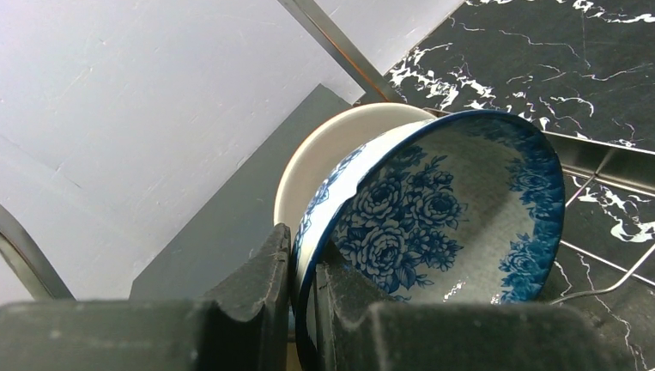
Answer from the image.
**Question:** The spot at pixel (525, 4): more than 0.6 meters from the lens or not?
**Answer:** Nope.

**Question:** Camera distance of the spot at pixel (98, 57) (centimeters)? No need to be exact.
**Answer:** I'd say 47 centimeters.

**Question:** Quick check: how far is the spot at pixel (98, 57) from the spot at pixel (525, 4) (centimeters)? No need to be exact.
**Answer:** Straight line: 52 centimeters.

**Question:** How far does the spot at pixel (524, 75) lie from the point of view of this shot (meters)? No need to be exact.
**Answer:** Somewhere near 0.33 meters.

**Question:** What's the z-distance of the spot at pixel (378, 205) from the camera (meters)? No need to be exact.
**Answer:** I'd say 0.17 meters.

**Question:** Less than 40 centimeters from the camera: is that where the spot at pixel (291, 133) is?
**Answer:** Nope.

